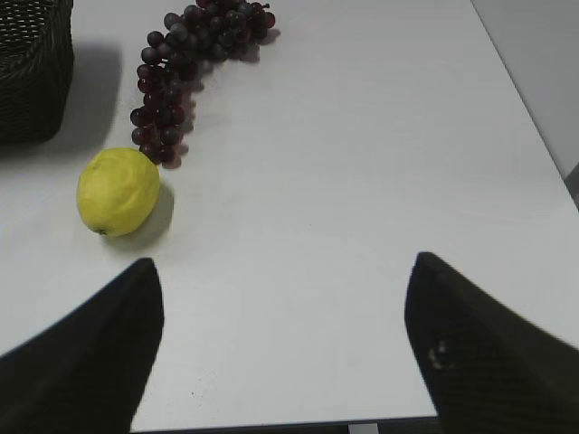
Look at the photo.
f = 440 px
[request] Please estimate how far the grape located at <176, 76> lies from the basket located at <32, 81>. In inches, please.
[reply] Approx. 5.6 in
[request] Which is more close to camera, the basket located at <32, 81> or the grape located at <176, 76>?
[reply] The basket
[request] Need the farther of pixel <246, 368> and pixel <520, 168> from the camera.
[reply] Pixel <520, 168>
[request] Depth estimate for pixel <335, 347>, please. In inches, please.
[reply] Approx. 12.9 in
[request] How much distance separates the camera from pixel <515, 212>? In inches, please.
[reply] Approx. 15.7 in
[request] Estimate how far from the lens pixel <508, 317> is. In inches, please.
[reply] Approx. 3.4 in
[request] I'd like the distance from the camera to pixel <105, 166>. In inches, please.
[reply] Approx. 13.9 in
